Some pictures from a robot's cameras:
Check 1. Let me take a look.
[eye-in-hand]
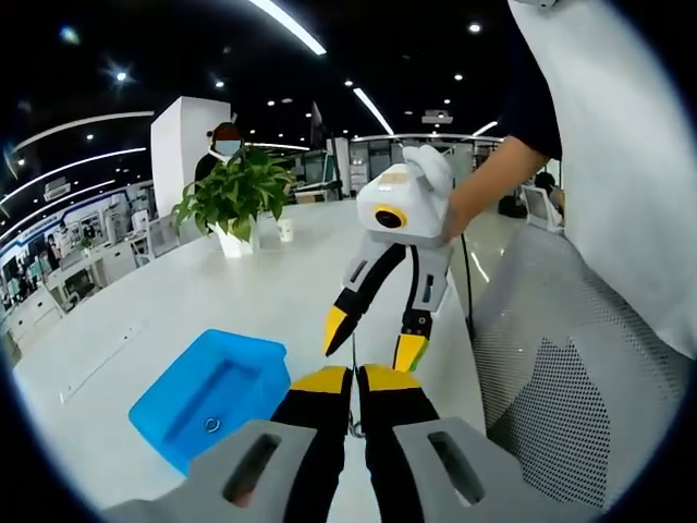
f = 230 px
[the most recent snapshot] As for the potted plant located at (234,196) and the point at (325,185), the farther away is the point at (325,185).
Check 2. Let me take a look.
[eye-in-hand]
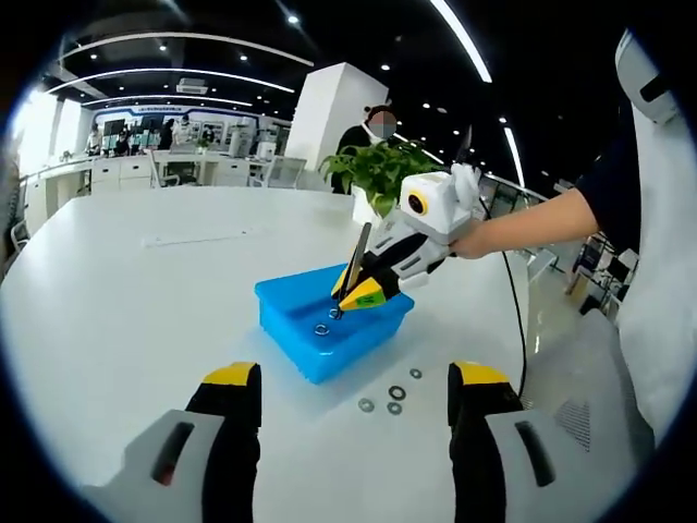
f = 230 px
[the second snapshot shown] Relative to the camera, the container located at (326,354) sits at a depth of 176 millimetres.
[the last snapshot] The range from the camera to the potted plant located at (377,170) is 681 millimetres.
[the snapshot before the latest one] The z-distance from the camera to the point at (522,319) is 207 millimetres.
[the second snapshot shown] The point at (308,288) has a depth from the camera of 298 millimetres.
